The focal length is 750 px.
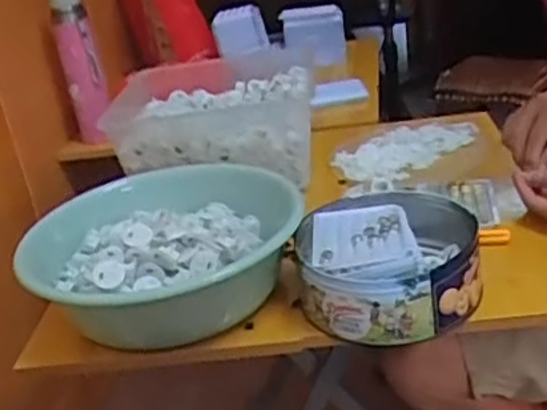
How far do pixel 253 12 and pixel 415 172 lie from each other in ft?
1.42

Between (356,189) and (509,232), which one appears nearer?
(509,232)

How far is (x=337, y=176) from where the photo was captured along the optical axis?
1015 millimetres

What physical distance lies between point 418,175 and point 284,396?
1.664ft

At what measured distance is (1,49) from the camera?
47.04 inches

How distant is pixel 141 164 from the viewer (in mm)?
980

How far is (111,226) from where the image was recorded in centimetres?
86.0

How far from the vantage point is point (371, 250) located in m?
0.71

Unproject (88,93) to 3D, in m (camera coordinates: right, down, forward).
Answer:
(-0.301, -0.181, 1.233)

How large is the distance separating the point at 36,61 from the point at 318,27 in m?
0.46

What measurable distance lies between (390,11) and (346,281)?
2.879 ft

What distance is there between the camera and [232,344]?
74.9 cm

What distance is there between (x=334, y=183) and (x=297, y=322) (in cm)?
29.8

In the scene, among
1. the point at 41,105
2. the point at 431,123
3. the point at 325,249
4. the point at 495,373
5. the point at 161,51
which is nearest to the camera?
the point at 325,249

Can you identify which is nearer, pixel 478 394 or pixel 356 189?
pixel 478 394

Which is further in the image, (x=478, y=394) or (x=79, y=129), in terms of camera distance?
(x=79, y=129)

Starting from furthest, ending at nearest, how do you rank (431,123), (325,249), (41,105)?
1. (41,105)
2. (431,123)
3. (325,249)

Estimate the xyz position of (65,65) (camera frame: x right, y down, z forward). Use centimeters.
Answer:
(-33.4, -22.4, 121.9)

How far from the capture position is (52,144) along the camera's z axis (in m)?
1.33

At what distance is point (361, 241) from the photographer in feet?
2.40

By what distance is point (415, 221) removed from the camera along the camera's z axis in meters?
0.86

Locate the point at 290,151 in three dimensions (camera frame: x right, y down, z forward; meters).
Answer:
(0.022, -0.069, 0.960)

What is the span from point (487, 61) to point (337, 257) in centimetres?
72.9
